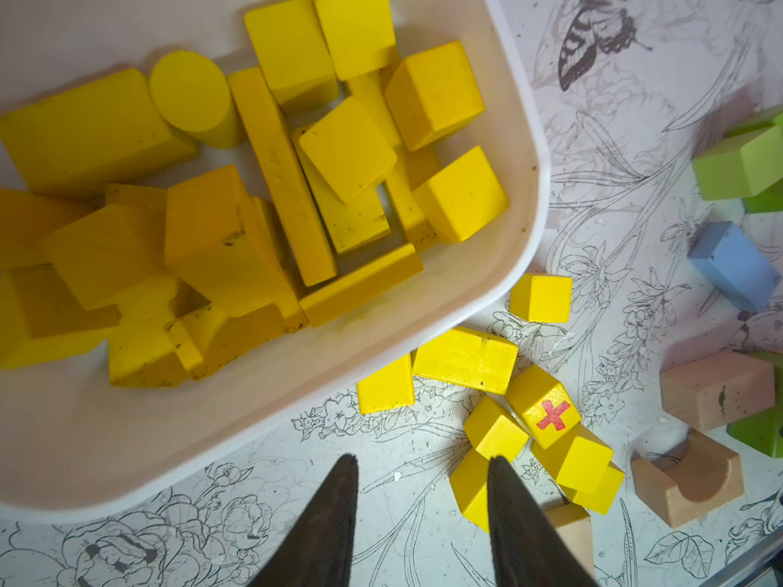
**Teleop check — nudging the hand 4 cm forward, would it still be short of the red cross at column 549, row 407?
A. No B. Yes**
B

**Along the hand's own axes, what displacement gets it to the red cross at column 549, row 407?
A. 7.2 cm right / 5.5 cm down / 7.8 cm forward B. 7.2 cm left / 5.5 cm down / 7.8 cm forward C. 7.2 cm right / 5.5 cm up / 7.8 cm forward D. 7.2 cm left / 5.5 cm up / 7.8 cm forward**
A

